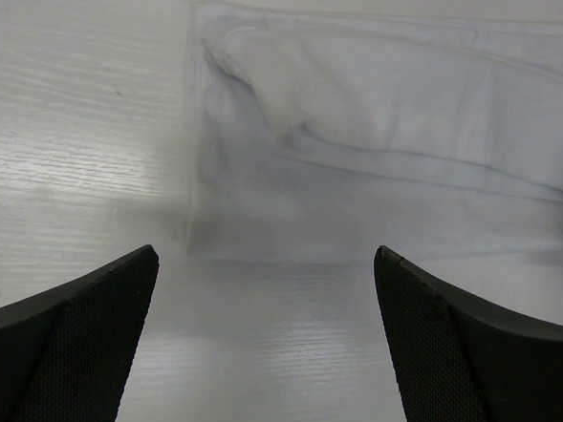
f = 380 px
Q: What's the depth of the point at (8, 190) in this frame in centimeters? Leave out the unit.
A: 18.5
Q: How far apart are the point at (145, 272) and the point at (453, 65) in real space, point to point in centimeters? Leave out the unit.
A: 22.6
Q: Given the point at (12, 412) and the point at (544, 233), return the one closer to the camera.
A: point at (12, 412)
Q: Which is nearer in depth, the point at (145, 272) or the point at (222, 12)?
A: point at (145, 272)
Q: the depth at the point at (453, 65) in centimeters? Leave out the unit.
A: 24.3
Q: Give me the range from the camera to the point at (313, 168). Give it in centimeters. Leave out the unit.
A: 22.5
